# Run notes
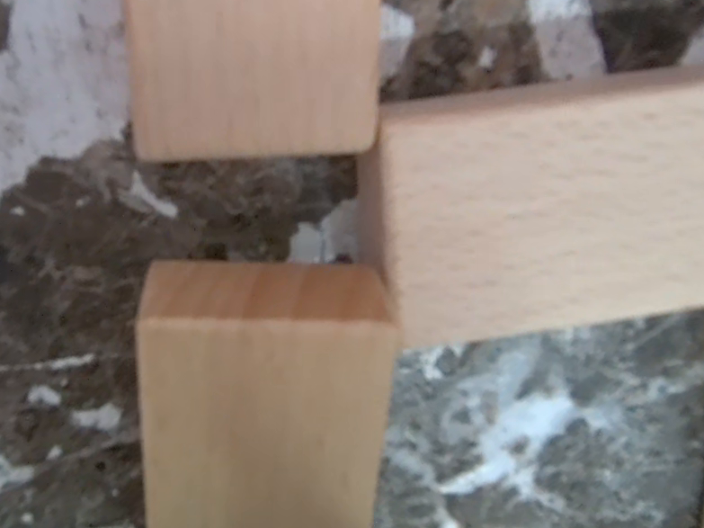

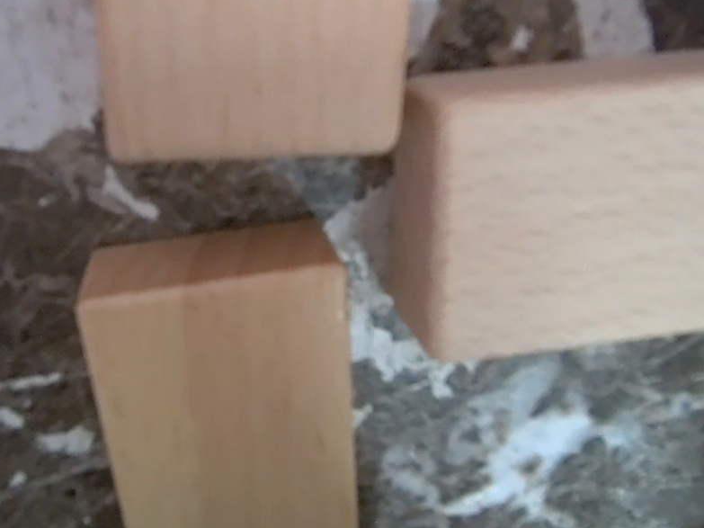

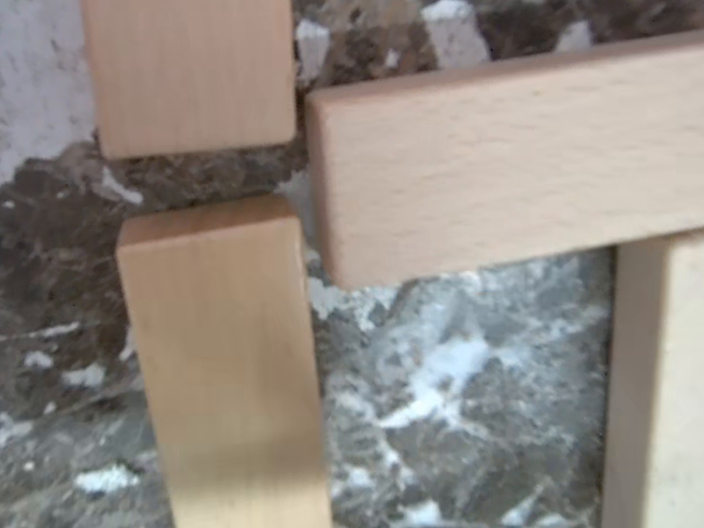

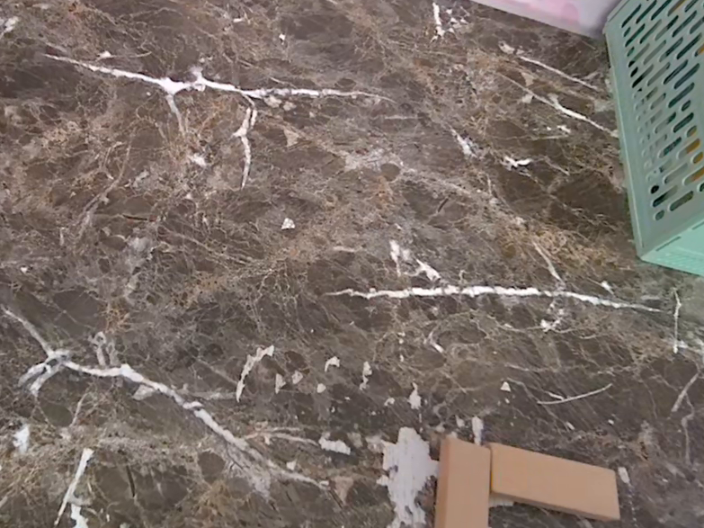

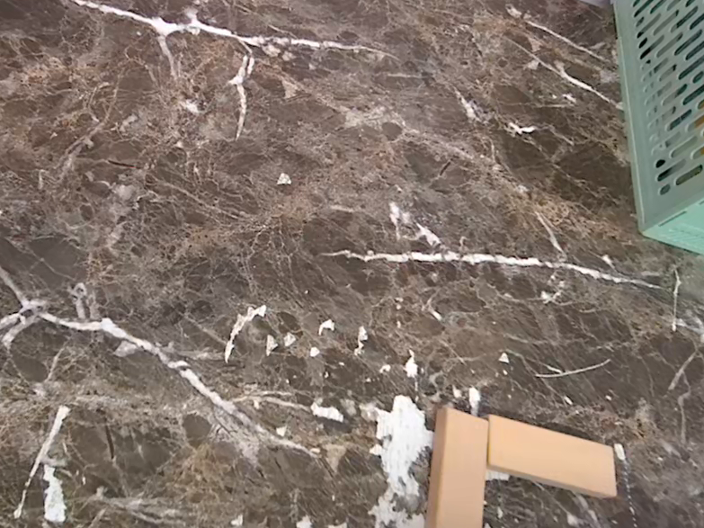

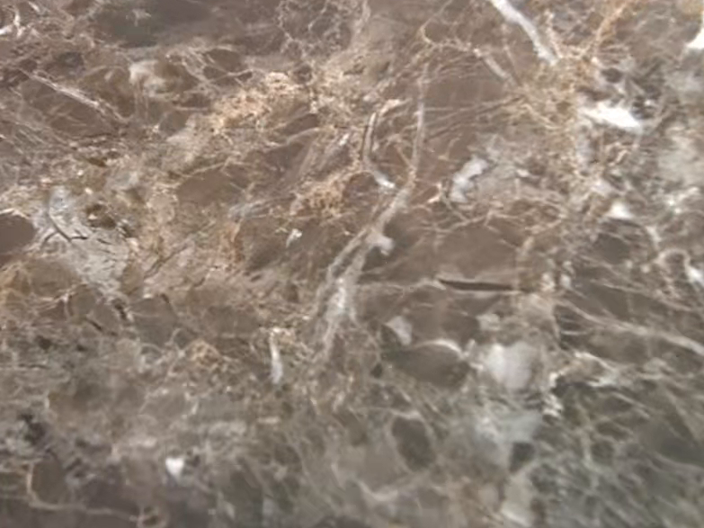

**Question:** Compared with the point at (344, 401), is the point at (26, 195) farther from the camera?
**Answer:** Yes

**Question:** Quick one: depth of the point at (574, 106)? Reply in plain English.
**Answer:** Around 181 millimetres.

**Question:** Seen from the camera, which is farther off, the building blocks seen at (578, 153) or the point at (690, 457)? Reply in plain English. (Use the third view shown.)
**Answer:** Looks like the point at (690, 457).

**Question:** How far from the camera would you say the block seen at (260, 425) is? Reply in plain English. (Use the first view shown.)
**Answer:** I'd estimate 73 millimetres.

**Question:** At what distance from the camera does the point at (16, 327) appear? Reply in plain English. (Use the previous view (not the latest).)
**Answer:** Approximately 315 millimetres.

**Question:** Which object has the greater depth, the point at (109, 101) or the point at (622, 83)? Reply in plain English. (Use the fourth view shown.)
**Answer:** The point at (622, 83), by depth.

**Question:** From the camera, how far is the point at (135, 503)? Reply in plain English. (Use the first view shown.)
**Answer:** The camera is 99 millimetres from the point at (135, 503).

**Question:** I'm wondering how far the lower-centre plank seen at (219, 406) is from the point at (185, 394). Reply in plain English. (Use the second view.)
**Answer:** approx 4 millimetres

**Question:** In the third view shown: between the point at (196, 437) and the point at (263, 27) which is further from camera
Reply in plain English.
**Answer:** The point at (196, 437) sits farther back.

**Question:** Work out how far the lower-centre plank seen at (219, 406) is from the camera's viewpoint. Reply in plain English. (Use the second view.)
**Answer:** I'd say 70 millimetres.

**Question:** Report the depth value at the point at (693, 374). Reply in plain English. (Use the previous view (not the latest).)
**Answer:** 493 millimetres, roughly.

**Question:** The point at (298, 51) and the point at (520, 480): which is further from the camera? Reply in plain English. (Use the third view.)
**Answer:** It would be the point at (520, 480).

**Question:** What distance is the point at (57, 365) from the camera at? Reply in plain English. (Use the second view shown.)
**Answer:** Close to 76 millimetres.

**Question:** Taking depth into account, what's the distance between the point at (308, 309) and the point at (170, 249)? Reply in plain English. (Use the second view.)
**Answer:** roughly 18 millimetres

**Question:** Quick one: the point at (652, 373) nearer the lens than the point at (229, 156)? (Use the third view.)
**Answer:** No

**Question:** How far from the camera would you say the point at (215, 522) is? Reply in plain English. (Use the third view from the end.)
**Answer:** About 352 millimetres.

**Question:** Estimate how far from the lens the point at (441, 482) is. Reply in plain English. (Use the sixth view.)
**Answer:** The depth is 130 millimetres.

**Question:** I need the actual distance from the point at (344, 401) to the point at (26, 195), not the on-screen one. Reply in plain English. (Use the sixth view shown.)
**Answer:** It comes to 105 millimetres.

